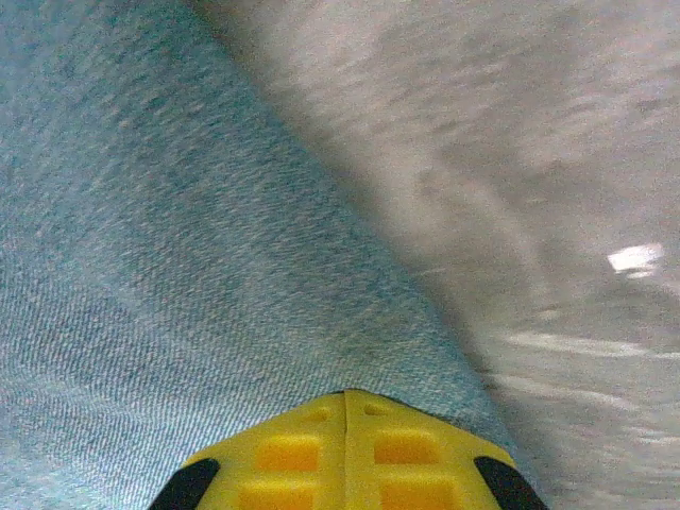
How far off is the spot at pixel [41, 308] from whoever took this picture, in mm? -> Around 98 mm
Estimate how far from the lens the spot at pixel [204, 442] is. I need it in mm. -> Around 103 mm
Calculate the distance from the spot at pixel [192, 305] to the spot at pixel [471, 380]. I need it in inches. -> Around 2.4 in
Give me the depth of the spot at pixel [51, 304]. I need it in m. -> Around 0.098 m
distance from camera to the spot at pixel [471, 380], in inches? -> Around 3.3 in
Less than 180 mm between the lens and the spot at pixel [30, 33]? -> Yep
